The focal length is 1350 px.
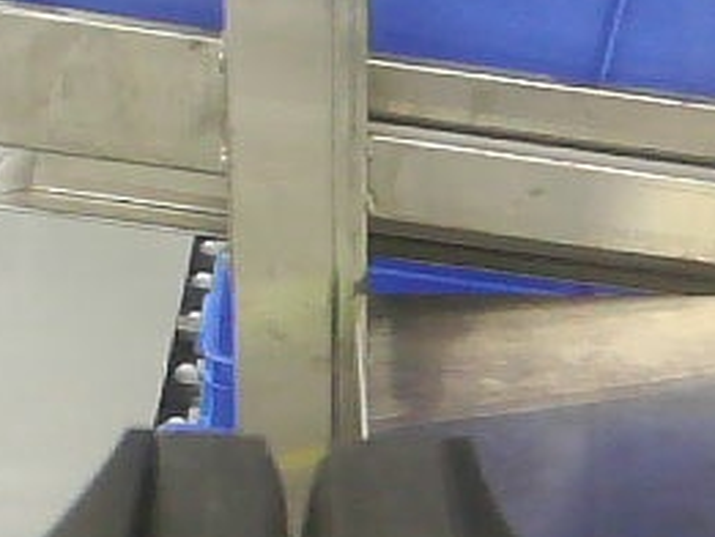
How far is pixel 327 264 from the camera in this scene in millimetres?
633

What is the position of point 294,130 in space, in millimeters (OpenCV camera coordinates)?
(-29, -63, 610)

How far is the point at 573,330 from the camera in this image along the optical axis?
23.25 inches

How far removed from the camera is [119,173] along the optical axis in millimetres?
677

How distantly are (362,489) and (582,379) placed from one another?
0.446 meters

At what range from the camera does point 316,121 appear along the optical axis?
0.609m

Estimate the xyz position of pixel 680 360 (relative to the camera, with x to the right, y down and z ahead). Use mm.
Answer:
(128, 36, 557)

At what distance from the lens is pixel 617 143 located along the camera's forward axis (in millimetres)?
673

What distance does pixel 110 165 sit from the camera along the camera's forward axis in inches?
26.68

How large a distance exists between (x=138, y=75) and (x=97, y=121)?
31 millimetres

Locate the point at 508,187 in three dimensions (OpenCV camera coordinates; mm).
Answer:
(70, -38, 639)

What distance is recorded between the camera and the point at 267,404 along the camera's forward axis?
652 mm

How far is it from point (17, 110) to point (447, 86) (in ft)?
0.689

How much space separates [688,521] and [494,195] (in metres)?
0.241

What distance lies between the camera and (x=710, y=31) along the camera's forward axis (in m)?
0.699

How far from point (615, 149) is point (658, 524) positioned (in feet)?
0.937

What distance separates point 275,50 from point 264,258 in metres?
0.098

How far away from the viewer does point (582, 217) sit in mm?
648
